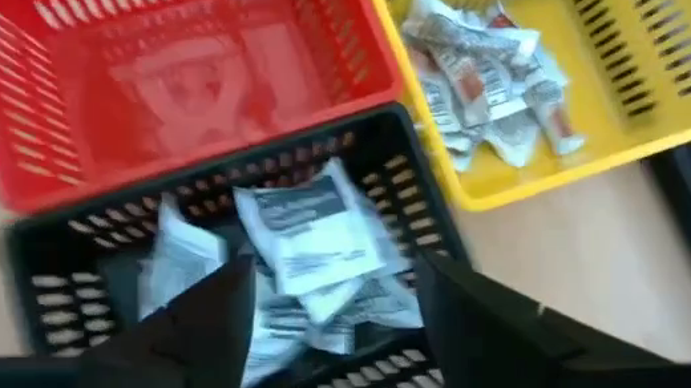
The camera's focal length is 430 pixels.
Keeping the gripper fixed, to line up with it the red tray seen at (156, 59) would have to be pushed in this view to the right.
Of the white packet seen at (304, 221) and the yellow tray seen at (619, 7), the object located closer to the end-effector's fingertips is the white packet.
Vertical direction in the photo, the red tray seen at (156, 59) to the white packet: down.
